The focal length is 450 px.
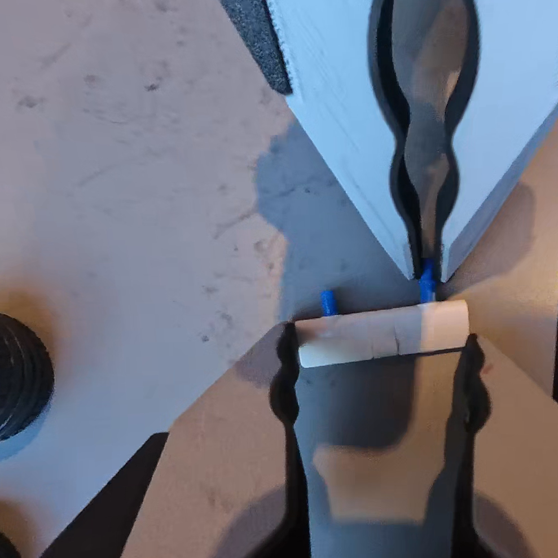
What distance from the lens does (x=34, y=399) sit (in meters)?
0.16

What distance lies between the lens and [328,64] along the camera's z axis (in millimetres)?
108

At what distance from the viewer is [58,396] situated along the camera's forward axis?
0.17 meters

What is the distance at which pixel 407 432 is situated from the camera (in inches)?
5.45

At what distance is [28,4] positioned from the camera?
0.672 ft

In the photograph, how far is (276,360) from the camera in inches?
4.57
